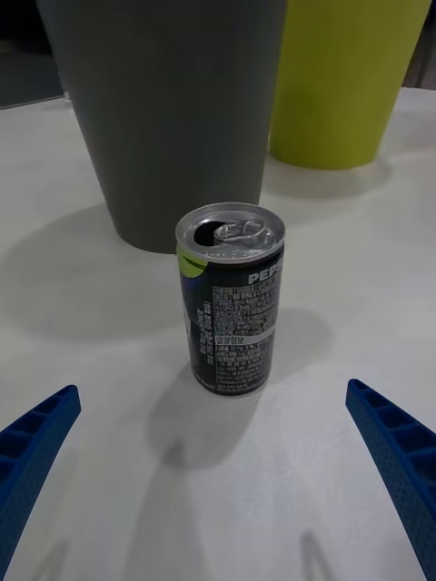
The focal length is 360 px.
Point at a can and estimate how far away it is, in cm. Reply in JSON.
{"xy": [231, 300], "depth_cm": 16.8}
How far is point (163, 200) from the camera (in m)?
0.301
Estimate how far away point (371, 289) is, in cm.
29.4
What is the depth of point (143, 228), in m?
0.328
